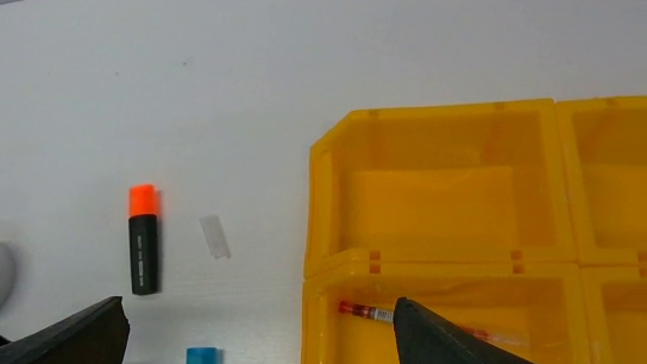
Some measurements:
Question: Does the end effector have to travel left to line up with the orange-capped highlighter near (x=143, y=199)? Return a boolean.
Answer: True

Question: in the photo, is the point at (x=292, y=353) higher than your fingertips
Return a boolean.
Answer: False.

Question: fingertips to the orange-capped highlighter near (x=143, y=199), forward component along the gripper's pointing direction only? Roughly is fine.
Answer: 9 in.

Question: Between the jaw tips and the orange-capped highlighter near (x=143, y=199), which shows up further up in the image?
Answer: The orange-capped highlighter near (x=143, y=199).

